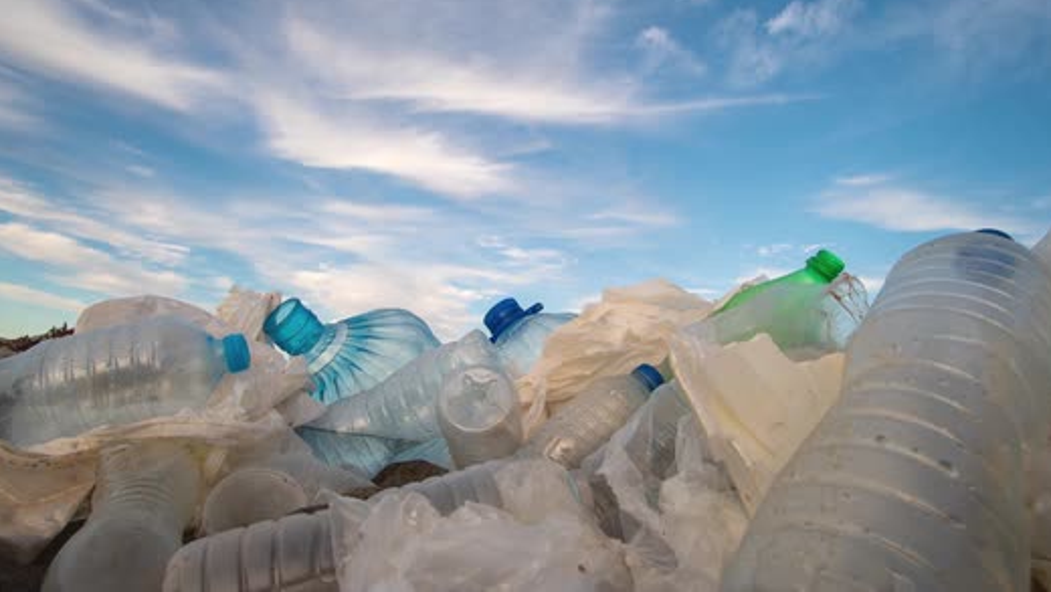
(1) Which is closest to the camera between the plastic bag at (609, 342) and the crumpled plastic bag at (71, 465)? Return JSON.
Solution: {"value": "crumpled plastic bag"}
(2) How far apart are the plastic bag at (609, 342) and the crumpled plastic bag at (71, 465) in real space, point to point, in inches? Return JSON.
Solution: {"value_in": 18.7}
